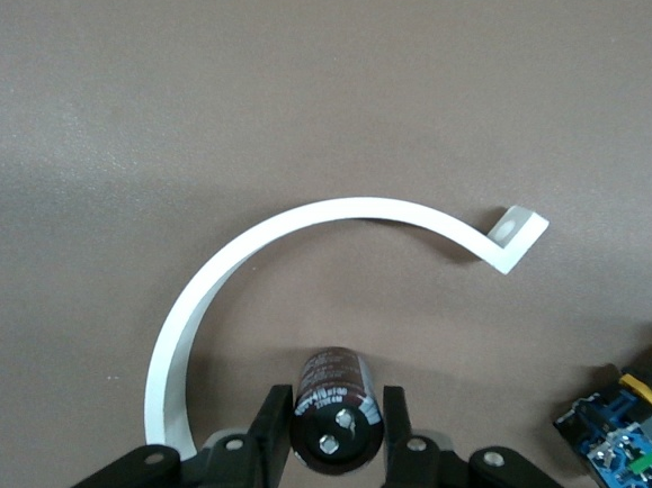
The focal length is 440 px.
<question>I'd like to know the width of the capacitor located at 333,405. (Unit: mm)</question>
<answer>27 mm</answer>
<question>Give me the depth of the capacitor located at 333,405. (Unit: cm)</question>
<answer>13.7 cm</answer>
